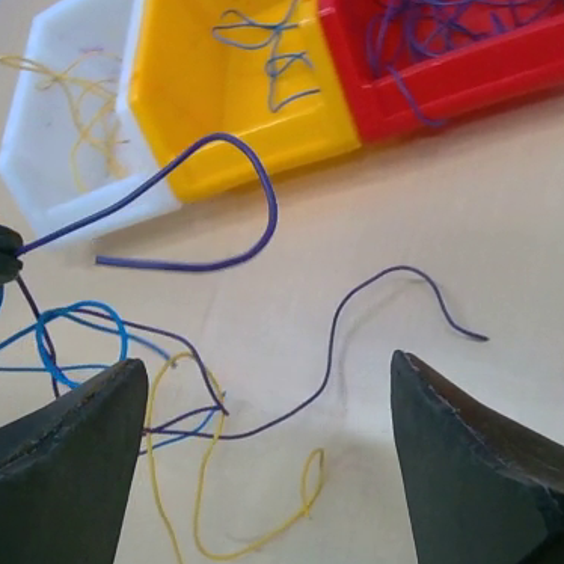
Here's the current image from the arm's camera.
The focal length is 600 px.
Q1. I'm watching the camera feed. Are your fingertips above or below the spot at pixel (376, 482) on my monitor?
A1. above

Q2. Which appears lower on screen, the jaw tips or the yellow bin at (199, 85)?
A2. the jaw tips

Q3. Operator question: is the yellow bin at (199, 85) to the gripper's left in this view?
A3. yes

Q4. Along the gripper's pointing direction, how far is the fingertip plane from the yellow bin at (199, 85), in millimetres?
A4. roughly 271 millimetres

